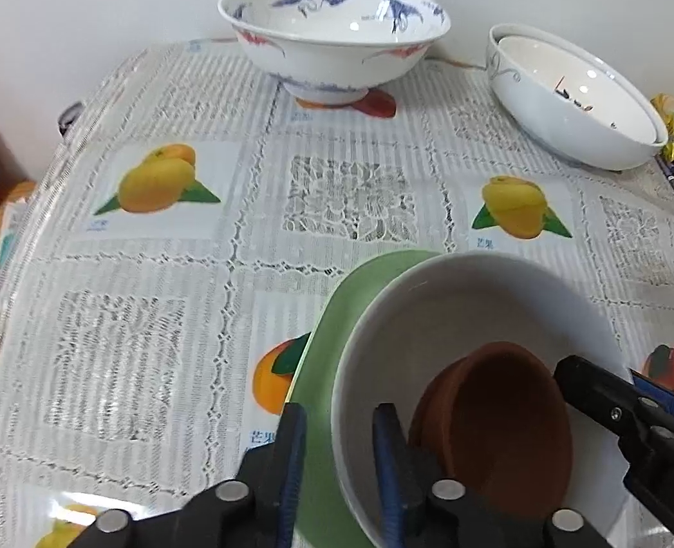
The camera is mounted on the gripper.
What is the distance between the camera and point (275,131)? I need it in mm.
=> 277 mm
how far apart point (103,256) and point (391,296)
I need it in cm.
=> 18.0 cm
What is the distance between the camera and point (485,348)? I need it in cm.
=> 12.0 cm
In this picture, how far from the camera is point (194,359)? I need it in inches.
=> 7.2 in
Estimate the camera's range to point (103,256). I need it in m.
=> 0.209 m
